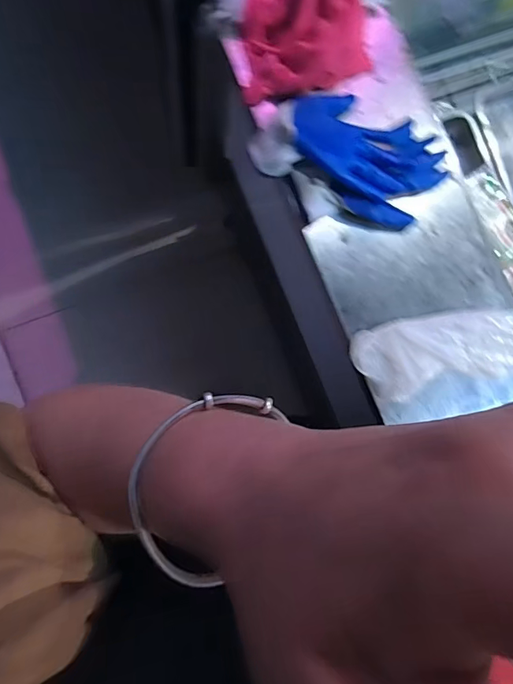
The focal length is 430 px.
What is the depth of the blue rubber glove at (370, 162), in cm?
55.0
